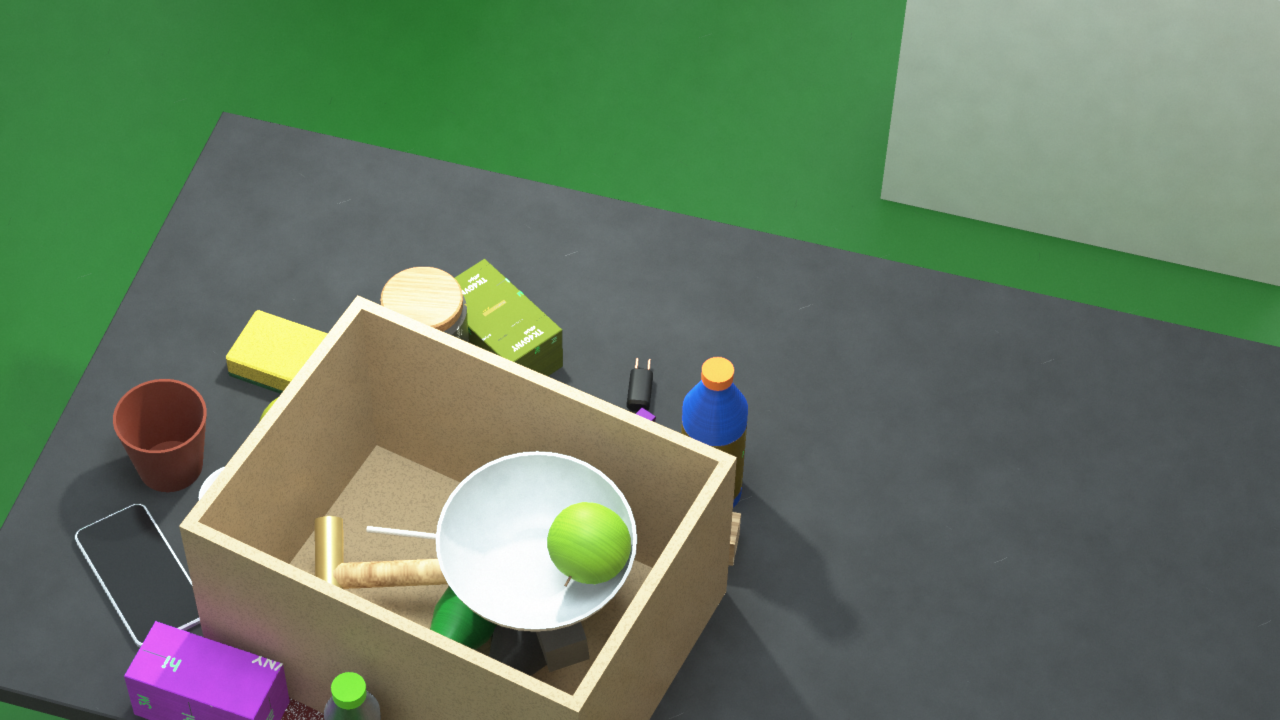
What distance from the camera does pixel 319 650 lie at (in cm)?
230.7

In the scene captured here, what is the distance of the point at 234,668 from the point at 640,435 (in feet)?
1.40

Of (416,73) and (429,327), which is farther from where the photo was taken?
(416,73)

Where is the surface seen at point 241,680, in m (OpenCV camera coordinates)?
(-0.363, 0.292, 2.340)

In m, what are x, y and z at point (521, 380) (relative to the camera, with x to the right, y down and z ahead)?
(-0.110, 0.019, 2.376)

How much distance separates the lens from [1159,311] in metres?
3.75

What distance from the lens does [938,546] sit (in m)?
2.53

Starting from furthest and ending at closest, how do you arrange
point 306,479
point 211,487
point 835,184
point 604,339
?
point 835,184, point 604,339, point 306,479, point 211,487

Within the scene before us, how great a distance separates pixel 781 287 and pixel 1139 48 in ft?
3.26

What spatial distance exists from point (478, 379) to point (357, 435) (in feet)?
0.61

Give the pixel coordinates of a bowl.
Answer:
(513, 540)

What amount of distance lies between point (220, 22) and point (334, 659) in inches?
78.44

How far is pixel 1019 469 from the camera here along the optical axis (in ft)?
8.49

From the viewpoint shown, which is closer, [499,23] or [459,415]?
[459,415]

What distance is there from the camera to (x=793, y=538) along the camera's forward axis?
253.2 cm

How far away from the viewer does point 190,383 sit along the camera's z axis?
264.0 cm

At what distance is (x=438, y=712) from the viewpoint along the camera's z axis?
228.1 centimetres

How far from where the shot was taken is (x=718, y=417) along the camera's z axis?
243.3 centimetres

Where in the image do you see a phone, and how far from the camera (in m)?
(139, 572), 2.485 m
